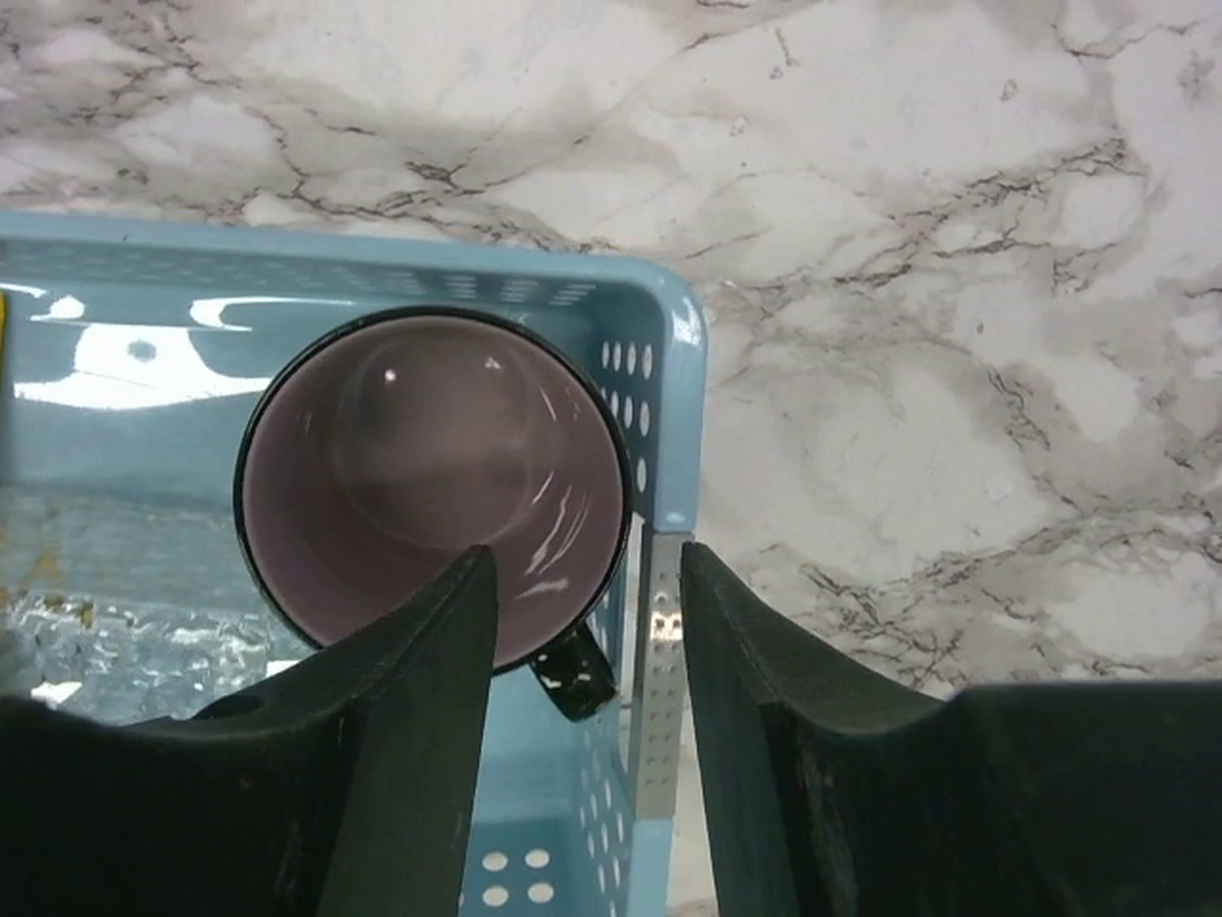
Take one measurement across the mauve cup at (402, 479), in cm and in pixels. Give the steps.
True size ~ 8.8 cm
Endpoints: (246, 435), (626, 544)
Size in pixels = sqrt((626 - 246)**2 + (544 - 435)**2) = 395 px
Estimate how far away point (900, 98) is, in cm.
26.2
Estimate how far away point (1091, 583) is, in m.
0.313
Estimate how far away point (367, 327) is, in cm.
15.8
